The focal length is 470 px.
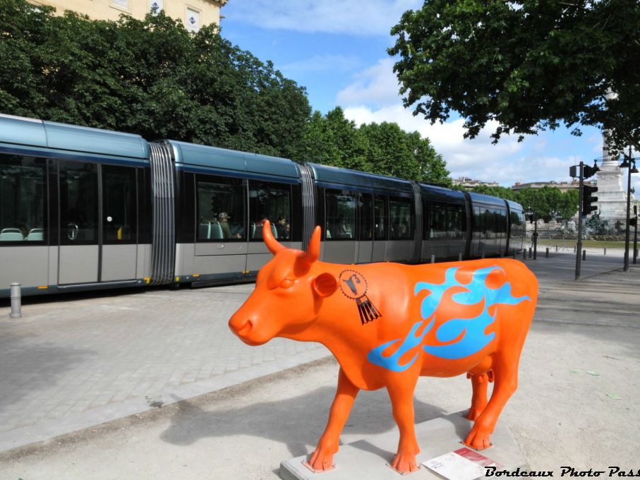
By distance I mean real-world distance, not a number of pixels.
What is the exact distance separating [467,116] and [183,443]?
15332 millimetres

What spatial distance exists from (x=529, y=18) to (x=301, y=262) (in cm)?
1342

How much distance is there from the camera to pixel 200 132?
19.9 metres

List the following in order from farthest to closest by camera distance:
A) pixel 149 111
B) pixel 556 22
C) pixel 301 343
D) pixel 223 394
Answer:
pixel 149 111 > pixel 556 22 > pixel 301 343 > pixel 223 394

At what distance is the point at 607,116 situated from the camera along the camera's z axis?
1690 cm

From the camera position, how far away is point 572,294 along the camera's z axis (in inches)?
508

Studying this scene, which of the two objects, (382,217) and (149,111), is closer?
(382,217)

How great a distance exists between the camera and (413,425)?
3122 mm

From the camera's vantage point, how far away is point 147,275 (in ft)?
34.5

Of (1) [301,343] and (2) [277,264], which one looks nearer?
(2) [277,264]

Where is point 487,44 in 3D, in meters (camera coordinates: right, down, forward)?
(4.66, -5.44, 13.37)

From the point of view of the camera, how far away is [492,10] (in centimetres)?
1307

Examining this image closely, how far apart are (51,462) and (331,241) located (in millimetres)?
11299

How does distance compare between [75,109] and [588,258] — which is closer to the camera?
[75,109]

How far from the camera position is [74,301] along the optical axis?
385 inches

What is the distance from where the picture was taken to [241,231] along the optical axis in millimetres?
12116

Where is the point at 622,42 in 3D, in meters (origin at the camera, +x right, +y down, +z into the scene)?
(7.95, -5.21, 12.73)

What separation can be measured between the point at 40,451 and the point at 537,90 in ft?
45.6

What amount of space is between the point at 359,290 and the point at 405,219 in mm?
14654

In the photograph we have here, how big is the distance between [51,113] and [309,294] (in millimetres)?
18541

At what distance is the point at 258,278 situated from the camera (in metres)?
2.88

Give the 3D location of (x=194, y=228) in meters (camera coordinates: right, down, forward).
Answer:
(-2.99, -0.28, 11.17)

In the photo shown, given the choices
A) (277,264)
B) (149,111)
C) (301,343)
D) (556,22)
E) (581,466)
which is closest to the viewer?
(277,264)
